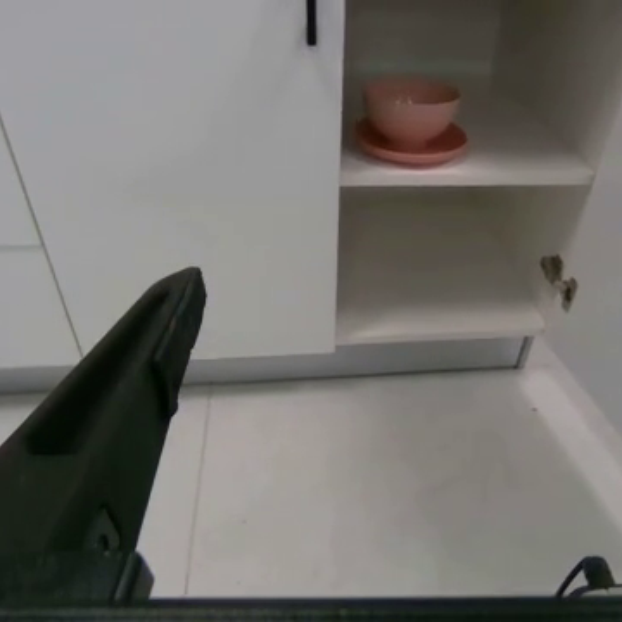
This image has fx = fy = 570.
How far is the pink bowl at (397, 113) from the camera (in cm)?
82.9
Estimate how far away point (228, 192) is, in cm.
74.8
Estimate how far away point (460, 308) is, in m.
1.025
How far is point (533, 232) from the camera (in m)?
1.015
